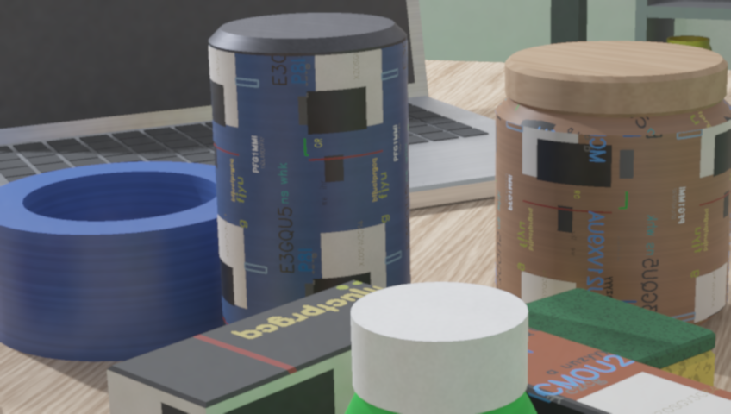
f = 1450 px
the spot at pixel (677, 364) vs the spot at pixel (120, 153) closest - The spot at pixel (677, 364)
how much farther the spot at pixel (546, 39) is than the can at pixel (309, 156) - 3.326 m
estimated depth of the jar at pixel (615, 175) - 0.511 m
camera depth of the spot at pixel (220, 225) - 0.491 m
